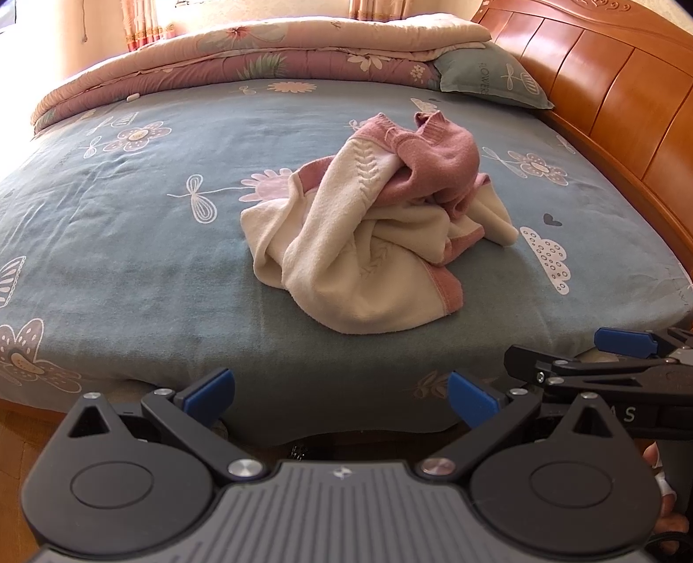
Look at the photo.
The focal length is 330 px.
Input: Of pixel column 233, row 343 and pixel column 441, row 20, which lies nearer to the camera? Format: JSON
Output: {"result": "pixel column 233, row 343"}
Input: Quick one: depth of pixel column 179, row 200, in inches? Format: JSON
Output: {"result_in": 17.0}
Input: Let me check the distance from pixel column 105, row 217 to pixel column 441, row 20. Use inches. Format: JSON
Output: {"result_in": 50.2}
